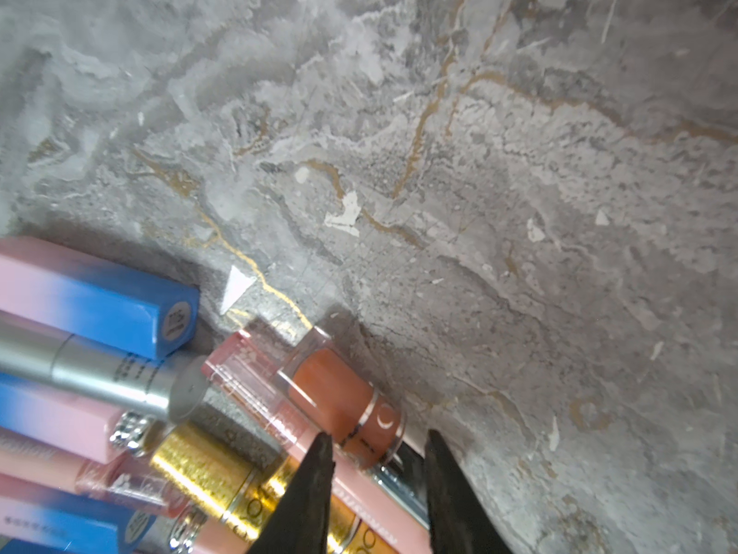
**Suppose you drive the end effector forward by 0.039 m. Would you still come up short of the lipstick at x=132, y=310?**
No.

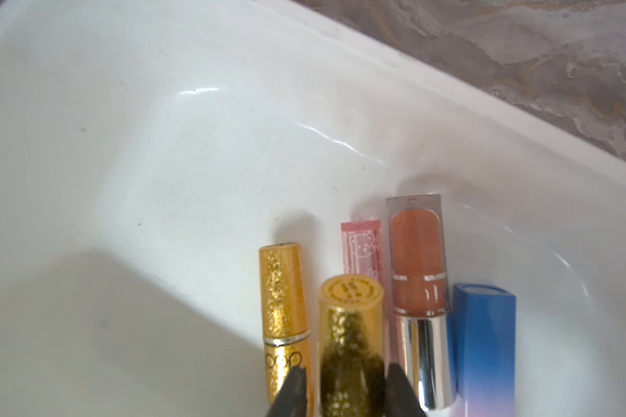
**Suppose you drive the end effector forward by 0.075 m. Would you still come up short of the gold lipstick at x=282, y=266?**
No.

